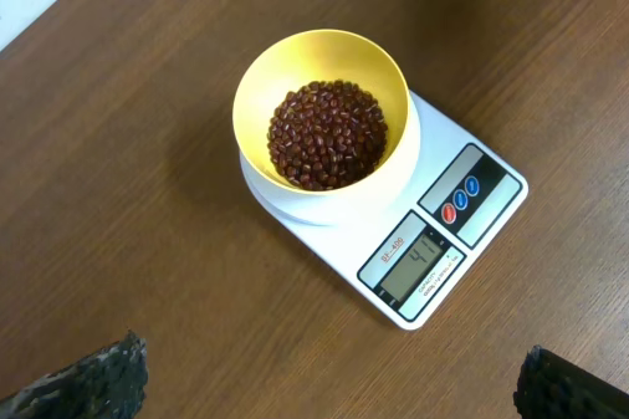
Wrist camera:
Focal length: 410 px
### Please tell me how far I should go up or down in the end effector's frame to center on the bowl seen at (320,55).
Up 0.054m.

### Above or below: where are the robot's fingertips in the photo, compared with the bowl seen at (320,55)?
Below.

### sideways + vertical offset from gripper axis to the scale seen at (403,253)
Right 0.049m, down 0.083m.

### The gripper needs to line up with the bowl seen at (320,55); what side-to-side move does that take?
Left 0.014m.

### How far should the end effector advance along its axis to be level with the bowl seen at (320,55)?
0.252m.

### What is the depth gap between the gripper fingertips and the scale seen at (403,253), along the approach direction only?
0.197m.

